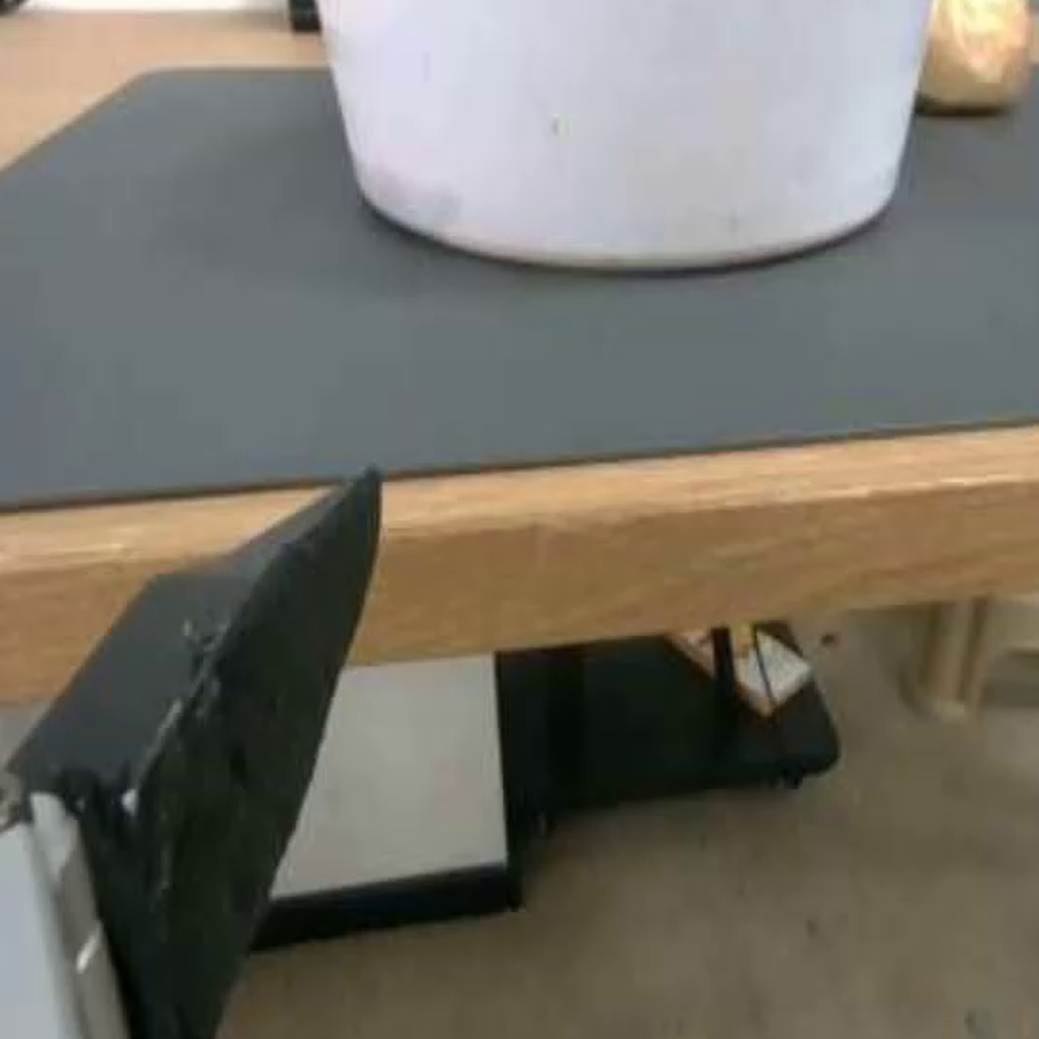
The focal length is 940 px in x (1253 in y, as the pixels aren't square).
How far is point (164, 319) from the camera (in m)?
0.252
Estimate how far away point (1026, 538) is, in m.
0.216
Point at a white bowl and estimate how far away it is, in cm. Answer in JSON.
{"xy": [617, 50], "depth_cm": 25.0}
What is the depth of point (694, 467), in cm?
21.0
